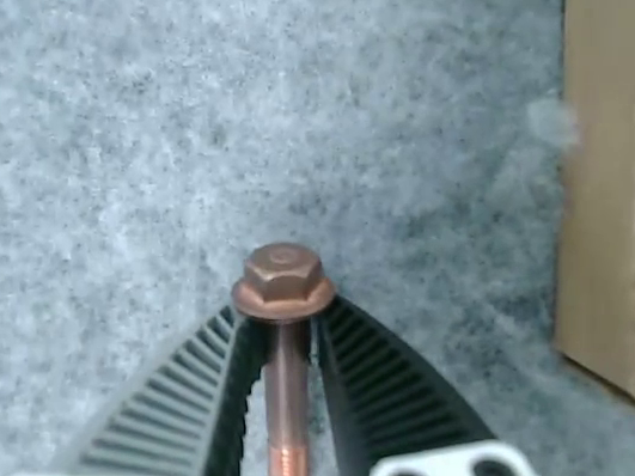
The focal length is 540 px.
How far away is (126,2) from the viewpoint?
0.483ft

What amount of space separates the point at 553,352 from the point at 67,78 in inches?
5.85

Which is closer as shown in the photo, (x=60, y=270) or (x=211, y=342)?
(x=211, y=342)

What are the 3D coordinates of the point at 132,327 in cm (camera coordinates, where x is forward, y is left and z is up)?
(14.6, 5.0, -2.4)

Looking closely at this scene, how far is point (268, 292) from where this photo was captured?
0.11 metres

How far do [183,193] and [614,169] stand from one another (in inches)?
4.11

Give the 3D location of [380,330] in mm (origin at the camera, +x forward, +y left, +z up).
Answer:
(107, -13, -18)

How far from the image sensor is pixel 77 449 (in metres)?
0.08

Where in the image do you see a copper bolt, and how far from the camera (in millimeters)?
[285,291], 109 millimeters

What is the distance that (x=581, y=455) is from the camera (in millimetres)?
138

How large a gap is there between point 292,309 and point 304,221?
0.131ft

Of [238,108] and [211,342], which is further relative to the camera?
[238,108]

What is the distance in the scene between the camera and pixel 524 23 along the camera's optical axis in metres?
0.14

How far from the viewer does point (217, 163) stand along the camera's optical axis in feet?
0.48

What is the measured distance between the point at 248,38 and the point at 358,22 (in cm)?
3.0

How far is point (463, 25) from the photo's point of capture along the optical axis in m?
0.14

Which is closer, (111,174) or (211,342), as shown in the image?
(211,342)

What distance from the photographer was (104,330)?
0.15 metres
